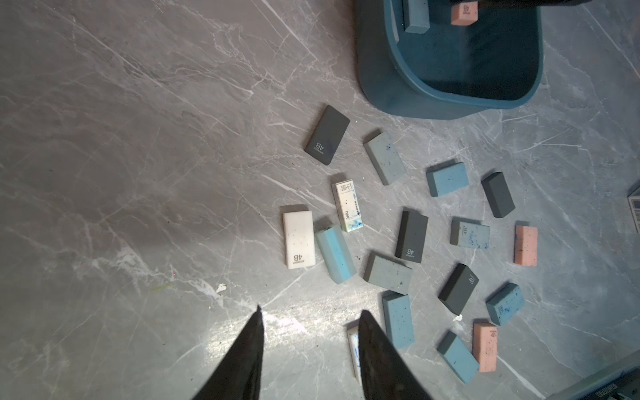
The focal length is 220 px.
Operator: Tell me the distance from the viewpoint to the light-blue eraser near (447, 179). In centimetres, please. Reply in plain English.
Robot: From where the picture was taken, the light-blue eraser near (447, 179) is about 23.6 centimetres away.
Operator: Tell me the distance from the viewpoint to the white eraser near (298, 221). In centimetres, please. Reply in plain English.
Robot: From where the picture was taken, the white eraser near (298, 221) is about 18.9 centimetres away.
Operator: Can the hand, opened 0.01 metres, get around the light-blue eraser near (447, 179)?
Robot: nope
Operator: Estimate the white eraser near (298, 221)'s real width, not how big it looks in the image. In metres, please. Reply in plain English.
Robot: A gripper closing on the white eraser near (298, 221) needs an opening of about 0.024 metres.
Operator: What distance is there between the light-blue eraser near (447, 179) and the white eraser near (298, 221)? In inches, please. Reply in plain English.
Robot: The actual distance between the light-blue eraser near (447, 179) and the white eraser near (298, 221) is close to 6.5 inches.
